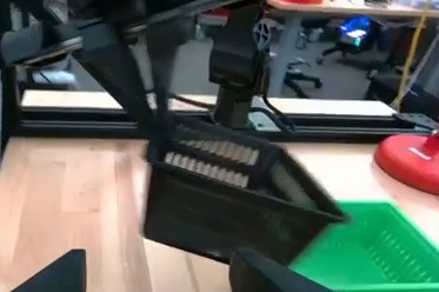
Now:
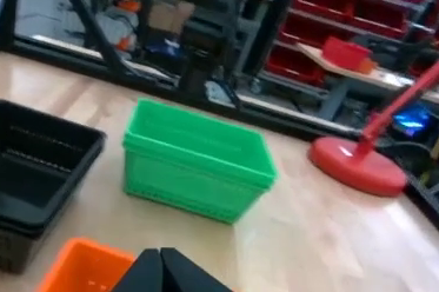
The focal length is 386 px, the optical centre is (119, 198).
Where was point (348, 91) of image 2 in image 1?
[302, 21]
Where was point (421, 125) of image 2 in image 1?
[365, 32]
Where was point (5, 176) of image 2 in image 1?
out of view
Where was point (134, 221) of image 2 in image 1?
out of view
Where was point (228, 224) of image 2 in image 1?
out of view
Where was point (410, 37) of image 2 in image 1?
out of view
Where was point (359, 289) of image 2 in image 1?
out of view
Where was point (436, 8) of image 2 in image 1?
out of view
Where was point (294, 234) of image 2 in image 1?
out of view
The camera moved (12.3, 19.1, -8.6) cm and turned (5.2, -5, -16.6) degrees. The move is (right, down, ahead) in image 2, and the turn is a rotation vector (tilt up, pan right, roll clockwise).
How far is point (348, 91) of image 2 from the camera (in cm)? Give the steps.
In image 1: (302, 21)
Lens distortion: small
Corrected for the turn = (302, 21) rotated by (-5.2, 5, 16.6) degrees = (378, 118)
Disparity in x = 378 - 348 = 30 px
Pixels from centre = 378 - 119 = 259 px
Depth = (focal length × move right - pixels from centre × move ahead) / disparity = (386 × 12.3 - 259 × (-8.6)) / 30 = (4747.8 - (-2227.4)) / 30 = 6975.2 / 30 = 232.5 cm
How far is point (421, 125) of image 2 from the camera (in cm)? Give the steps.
In image 1: (365, 32)
Lens distortion: too large to triangulate
Depth by eye ≈ 323.7 cm
